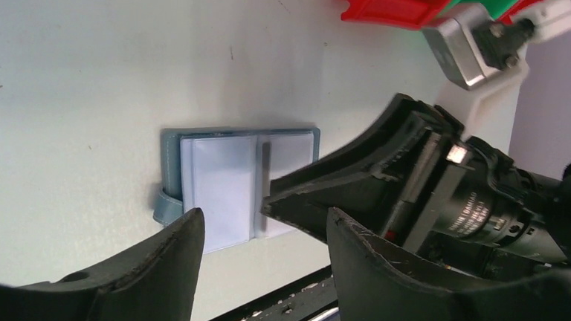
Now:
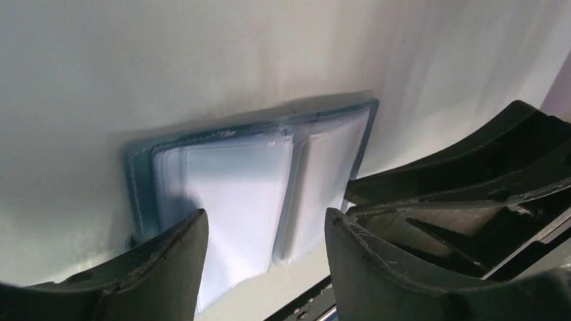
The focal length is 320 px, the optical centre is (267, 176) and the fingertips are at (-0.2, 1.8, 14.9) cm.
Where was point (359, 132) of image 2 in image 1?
[309, 147]
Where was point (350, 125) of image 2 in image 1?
[297, 140]
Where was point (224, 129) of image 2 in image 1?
[217, 132]
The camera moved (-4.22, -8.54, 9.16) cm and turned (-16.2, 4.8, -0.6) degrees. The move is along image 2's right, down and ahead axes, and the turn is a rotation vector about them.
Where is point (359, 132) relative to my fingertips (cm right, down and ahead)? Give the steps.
In image 1: (309, 147)
Lens distortion: small
Corrected for the turn = (309, 147) rotated by (16.2, -4.8, 0.6) degrees = (285, 52)
Disparity in y = 52 - 132 = -80 px
Pixels from centre = 52 - 176 = -124 px
Depth = (focal length * move down - pixels from centre * move ahead) / disparity = (320 * (-8.54) - (-124) * 9.16) / (-80) = (-2732.8 - (-1135.84)) / (-80) = -1596.96 / (-80) = 20.0 cm
Right of the camera = (x - centre x) * depth / focal length = (359 - 267) * 20.0 / 320 = 5.8 cm
Down from the camera = (y - centre y) * depth / focal length = (132 - 176) * 20.0 / 320 = -2.8 cm
From the fingertips = (right, down, depth) - fingertips = (5.8, -2.8, 20.0) - (-0.2, 1.8, 14.9) = (6.0, -4.6, 5.1) cm
Between the fingers? no
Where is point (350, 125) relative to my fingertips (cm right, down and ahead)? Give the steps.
In image 1: (297, 140)
Lens distortion: small
Corrected for the turn = (297, 140) rotated by (16.2, -4.8, 0.6) degrees = (272, 43)
Disparity in y = 43 - 125 = -82 px
Pixels from centre = 43 - 176 = -133 px
Depth = (focal length * move down - pixels from centre * move ahead) / disparity = (320 * (-8.54) - (-133) * 9.16) / (-82) = (-2732.8 - (-1218.28)) / (-82) = -1514.52 / (-82) = 18.5 cm
Right of the camera = (x - centre x) * depth / focal length = (350 - 267) * 18.5 / 320 = 4.8 cm
Down from the camera = (y - centre y) * depth / focal length = (125 - 176) * 18.5 / 320 = -2.9 cm
From the fingertips = (right, down, depth) - fingertips = (4.8, -2.9, 18.5) - (-0.2, 1.8, 14.9) = (5.0, -4.7, 3.6) cm
Between the fingers? no
